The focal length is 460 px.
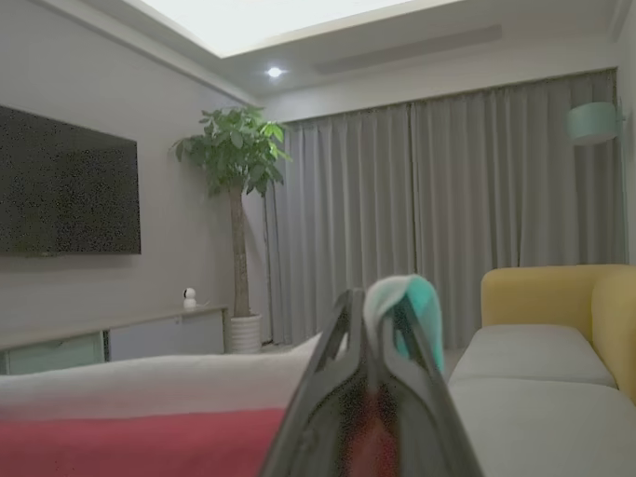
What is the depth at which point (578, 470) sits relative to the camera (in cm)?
78.6

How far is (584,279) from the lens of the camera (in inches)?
96.13

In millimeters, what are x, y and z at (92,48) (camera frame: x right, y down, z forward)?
(-1352, -1141, 2972)

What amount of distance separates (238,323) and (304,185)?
4.715ft

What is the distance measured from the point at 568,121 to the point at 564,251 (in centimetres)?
98.4

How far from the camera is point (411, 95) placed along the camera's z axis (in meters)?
3.921

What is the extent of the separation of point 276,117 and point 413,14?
1.714 meters

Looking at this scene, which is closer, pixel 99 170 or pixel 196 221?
pixel 99 170

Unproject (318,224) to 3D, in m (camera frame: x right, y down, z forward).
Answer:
(0.014, -0.118, 4.191)

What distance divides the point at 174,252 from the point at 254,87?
1886 millimetres

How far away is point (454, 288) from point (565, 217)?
101.6 centimetres

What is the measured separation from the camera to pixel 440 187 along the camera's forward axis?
148.76 inches

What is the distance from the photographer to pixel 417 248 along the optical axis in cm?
382.2

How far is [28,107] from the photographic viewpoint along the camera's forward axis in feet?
8.445

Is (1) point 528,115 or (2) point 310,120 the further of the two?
(2) point 310,120

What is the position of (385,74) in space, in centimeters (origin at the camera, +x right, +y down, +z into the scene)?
(58.7, -142.5, 403.1)

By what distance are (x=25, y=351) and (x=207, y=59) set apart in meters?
2.562

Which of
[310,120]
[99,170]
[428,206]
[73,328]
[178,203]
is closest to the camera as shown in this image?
[73,328]

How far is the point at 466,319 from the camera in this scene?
360.3cm

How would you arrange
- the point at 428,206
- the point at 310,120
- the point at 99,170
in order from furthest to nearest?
the point at 310,120 → the point at 428,206 → the point at 99,170

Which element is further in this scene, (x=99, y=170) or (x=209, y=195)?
(x=209, y=195)

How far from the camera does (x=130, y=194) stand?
3005 mm

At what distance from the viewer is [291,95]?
4403 millimetres
